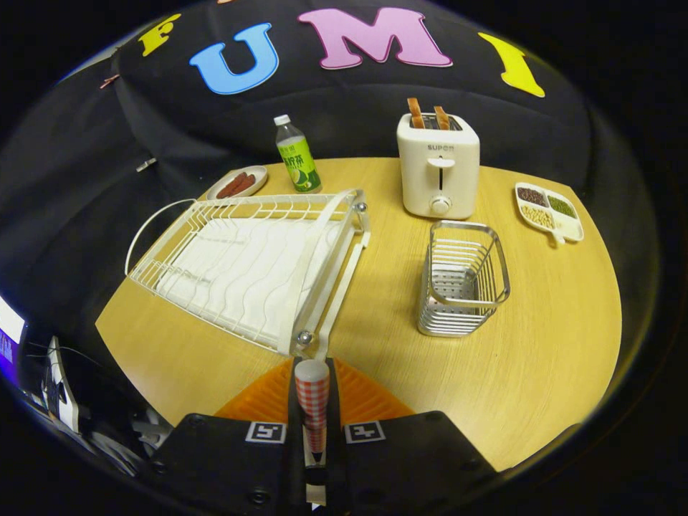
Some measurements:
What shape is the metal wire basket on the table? It is a tall, box-like basket with rounded corners and an open top.
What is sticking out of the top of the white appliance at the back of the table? Two slices of bread
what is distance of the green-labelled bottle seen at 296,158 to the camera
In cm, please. around 41.8 cm
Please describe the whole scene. A pale wooden table holds a white rack, a bottle with a green label, a toaster, a metal wire basket and two small dishes of food. Behind it hangs a dark cloth with large colourful letters on it. At the bottom, a black gripper with orange ribbed fingers holds something with a red and white checked pattern.
